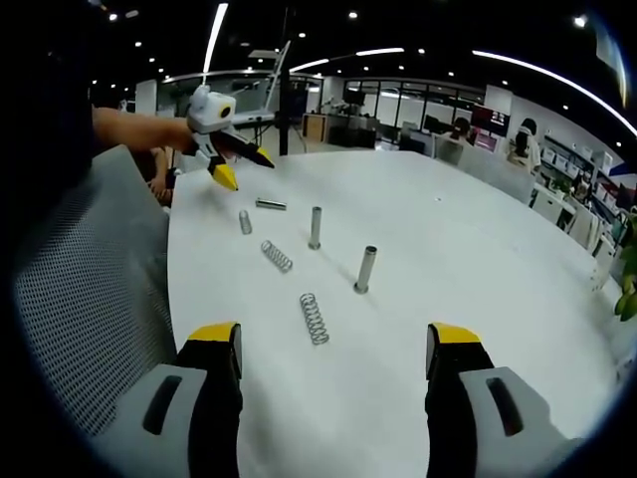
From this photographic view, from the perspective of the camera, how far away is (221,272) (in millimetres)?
231

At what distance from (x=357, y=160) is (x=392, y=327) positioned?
2.182 ft

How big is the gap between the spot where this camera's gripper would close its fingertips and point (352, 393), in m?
0.064

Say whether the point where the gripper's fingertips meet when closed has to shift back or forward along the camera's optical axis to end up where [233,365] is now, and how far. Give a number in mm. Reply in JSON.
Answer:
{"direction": "back", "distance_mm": 62}

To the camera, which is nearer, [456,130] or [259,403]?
[259,403]

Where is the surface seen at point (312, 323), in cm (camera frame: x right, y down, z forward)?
(-1.4, 8.2, 18.7)

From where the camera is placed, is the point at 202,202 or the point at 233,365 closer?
the point at 233,365

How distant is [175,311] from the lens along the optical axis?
173 mm

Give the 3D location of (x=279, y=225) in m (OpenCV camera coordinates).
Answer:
(-0.075, -0.017, 0.328)

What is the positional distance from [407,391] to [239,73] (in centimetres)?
600.0

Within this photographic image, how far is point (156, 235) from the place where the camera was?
264 millimetres

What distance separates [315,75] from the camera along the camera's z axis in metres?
4.633

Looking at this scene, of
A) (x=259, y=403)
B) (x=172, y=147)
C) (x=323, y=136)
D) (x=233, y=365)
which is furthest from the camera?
(x=323, y=136)

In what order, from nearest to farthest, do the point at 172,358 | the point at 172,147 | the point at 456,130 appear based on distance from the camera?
the point at 172,358 → the point at 172,147 → the point at 456,130

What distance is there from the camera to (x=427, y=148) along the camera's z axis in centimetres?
358.2

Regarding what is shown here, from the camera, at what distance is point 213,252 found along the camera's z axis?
25.9cm

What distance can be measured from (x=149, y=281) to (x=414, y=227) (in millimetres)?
427

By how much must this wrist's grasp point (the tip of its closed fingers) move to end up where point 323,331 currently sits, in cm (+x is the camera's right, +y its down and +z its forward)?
(-0.7, 2.5, 5.5)

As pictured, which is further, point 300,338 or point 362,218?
point 362,218

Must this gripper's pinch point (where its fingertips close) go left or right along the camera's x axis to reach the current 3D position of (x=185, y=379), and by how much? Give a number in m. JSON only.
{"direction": "left", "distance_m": 0.048}

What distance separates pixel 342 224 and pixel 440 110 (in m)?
5.357

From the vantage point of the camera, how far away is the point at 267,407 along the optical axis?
115 millimetres

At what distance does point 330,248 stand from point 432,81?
559.9 cm

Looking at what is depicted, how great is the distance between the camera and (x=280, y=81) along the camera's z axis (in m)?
0.594

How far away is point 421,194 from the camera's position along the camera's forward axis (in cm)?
51.2

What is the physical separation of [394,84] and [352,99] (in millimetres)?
1580

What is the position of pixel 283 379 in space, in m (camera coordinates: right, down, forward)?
(-0.035, 0.114, 0.137)
